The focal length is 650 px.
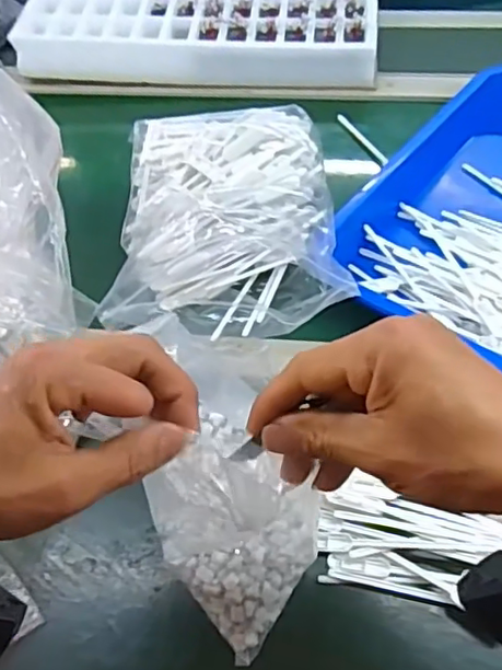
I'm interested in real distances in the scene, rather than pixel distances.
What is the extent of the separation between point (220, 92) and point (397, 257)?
0.34 metres

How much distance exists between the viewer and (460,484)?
0.26 metres

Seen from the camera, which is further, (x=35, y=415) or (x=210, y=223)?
(x=210, y=223)

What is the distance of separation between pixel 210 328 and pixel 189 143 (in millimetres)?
194

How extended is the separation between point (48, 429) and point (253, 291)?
1.157ft

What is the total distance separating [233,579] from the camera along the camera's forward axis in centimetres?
41.3

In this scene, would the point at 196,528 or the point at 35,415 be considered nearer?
the point at 35,415

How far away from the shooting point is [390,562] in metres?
0.45

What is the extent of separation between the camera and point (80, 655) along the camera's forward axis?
43.5 cm

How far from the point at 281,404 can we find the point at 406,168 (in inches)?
16.67

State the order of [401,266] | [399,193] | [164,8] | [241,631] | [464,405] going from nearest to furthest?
[464,405] → [241,631] → [401,266] → [399,193] → [164,8]

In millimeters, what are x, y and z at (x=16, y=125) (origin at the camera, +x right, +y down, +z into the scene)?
(-157, -139, 460)

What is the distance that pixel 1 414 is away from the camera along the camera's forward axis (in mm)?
271

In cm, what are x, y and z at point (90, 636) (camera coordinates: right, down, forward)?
(-11.3, 21.2, 44.2)

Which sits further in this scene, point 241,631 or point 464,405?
point 241,631

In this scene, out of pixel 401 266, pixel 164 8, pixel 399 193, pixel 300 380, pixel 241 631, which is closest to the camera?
pixel 300 380

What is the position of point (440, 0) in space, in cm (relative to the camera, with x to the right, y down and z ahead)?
(24.8, -43.4, 90.1)

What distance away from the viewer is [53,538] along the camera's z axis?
48.6 cm

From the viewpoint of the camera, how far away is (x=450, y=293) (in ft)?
1.87

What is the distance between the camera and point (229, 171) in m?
0.64

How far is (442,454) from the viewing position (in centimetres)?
25.9

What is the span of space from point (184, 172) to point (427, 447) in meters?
0.45

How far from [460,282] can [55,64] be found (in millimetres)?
544
